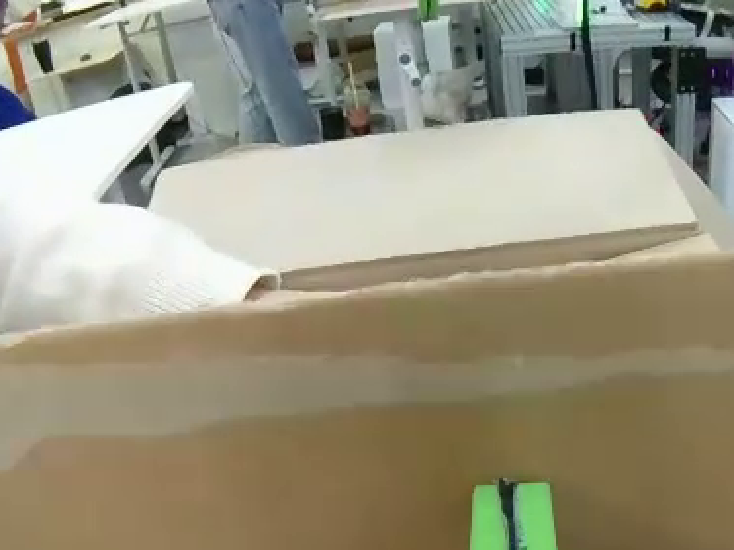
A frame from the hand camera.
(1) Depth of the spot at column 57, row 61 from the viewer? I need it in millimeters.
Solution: 3632 mm.
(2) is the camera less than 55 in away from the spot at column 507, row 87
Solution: No.
